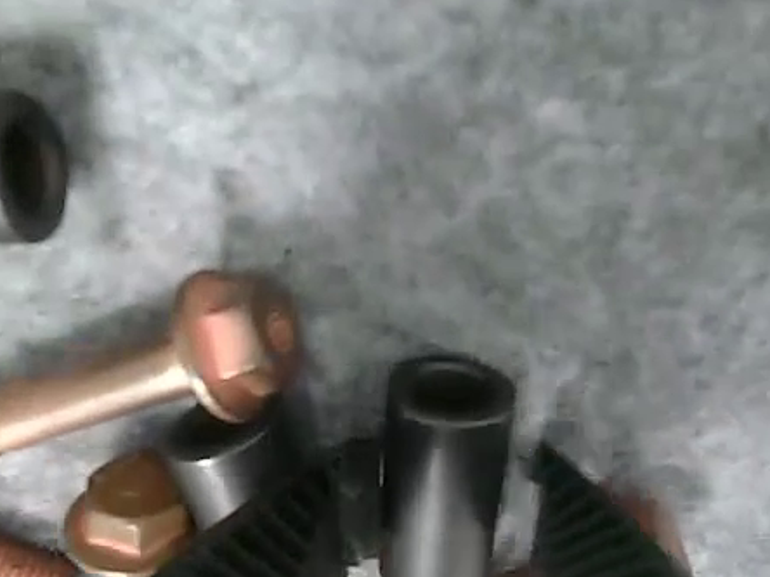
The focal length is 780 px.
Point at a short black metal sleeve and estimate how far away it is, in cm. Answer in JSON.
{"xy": [450, 406], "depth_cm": 10.7}
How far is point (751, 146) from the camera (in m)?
0.102
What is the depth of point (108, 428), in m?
0.123
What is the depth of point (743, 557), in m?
0.136
